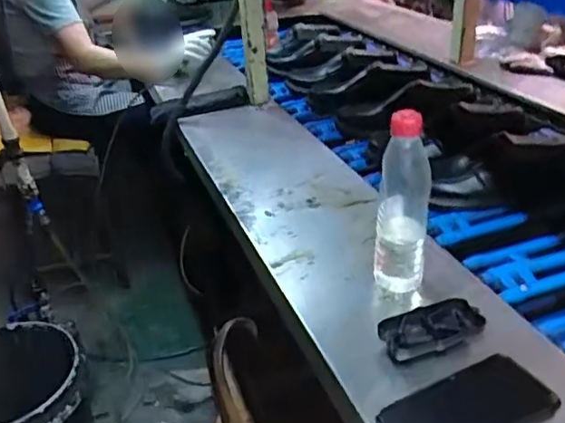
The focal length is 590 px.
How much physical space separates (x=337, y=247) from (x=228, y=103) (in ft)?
2.252

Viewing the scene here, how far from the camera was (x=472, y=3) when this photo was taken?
149.8cm

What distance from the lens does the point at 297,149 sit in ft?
3.730

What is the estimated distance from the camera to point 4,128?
126.1 cm

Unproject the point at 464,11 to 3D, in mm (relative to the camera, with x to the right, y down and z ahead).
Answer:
(451, -499, 1520)

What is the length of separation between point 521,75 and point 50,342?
4.222 feet

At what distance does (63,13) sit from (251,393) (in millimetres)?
1151

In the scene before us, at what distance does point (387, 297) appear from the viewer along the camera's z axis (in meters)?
0.760

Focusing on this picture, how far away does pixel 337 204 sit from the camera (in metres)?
0.983

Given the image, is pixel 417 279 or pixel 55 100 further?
pixel 55 100

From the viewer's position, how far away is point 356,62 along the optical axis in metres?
1.530

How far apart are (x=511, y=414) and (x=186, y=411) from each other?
45.01 inches

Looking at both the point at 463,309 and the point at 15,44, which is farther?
the point at 15,44

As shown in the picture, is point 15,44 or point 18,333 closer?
point 18,333

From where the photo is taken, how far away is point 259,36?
58.88 inches

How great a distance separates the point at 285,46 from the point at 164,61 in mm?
363

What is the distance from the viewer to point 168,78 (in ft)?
5.910

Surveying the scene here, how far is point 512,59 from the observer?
1.496 m

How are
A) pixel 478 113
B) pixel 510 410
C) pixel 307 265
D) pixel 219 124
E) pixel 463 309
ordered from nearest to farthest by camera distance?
pixel 510 410, pixel 463 309, pixel 307 265, pixel 478 113, pixel 219 124

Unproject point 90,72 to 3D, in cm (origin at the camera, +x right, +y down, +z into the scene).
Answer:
(-55.4, -40.0, 166.6)

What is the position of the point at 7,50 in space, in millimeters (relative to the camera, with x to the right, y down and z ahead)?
(-816, -480, 1699)

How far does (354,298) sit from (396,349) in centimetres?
13.8

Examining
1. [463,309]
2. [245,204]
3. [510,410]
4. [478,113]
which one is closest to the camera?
[510,410]
